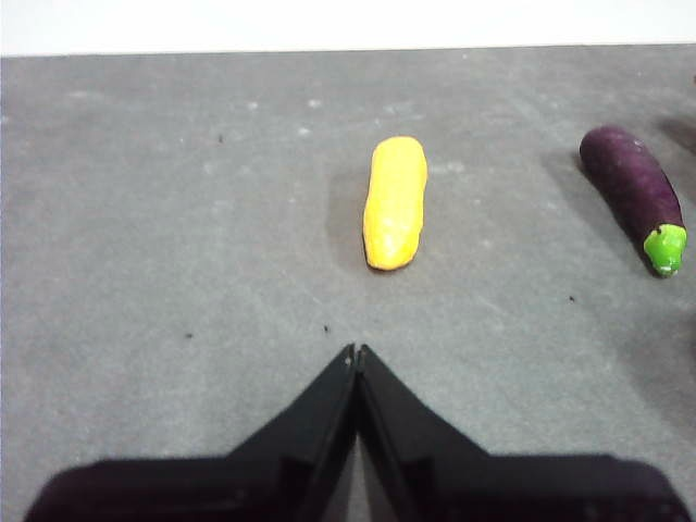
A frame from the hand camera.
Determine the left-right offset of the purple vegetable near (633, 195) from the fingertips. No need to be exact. Right 19 cm.
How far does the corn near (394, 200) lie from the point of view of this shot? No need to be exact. 31 cm.
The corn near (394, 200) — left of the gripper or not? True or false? False.
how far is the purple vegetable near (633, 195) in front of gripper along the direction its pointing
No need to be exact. 22 cm.
